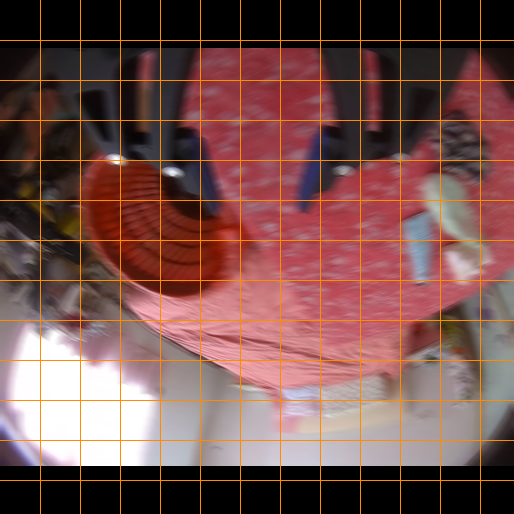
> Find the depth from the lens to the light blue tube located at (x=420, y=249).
17.7 cm
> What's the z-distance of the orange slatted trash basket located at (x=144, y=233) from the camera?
36.4 cm
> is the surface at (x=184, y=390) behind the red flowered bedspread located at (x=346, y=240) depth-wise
Yep
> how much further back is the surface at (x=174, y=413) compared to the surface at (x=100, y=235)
151.7 cm
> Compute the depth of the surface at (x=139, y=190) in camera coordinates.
34.3 cm
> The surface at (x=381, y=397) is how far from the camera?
119.6 cm
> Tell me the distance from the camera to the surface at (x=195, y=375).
235.3 cm
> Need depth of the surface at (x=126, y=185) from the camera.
29.5 cm
